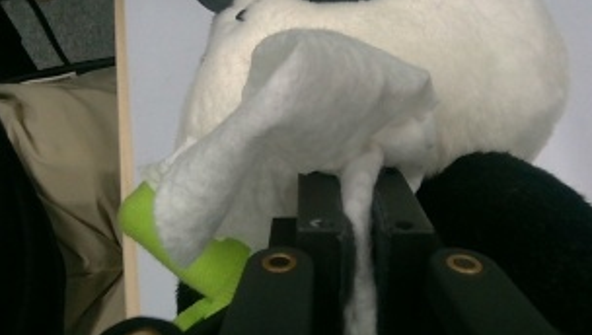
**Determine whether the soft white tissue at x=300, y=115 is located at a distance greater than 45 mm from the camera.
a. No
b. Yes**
b

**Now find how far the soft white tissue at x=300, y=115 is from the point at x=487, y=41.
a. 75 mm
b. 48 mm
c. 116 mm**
a

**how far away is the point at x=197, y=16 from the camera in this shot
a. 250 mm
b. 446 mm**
a

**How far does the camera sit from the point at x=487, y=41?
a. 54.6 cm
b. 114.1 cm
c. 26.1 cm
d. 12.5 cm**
d

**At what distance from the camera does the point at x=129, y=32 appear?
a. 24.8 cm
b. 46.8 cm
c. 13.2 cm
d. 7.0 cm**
a

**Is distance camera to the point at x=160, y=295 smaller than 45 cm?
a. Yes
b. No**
a

